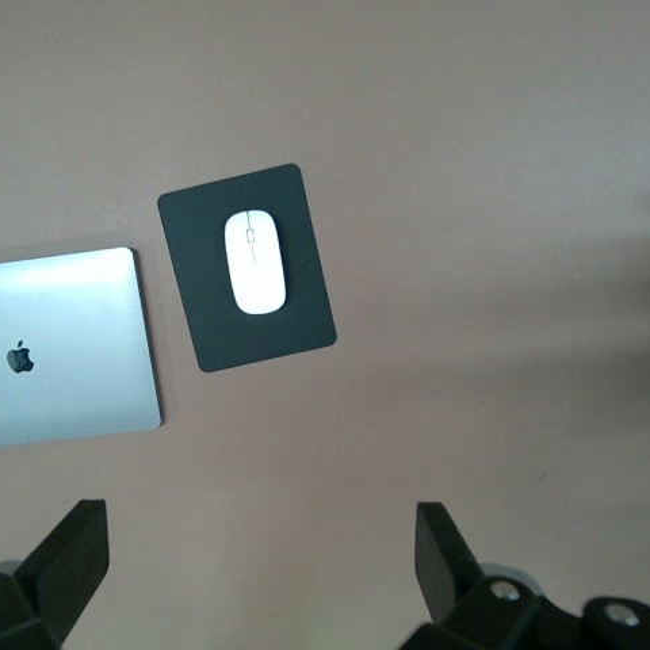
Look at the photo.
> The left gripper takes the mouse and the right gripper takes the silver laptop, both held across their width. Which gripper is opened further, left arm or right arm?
right arm
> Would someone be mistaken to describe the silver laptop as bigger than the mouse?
no
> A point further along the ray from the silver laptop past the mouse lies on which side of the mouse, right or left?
right
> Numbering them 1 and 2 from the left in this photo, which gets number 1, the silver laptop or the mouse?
the silver laptop
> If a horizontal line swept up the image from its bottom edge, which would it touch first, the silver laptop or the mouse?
the silver laptop
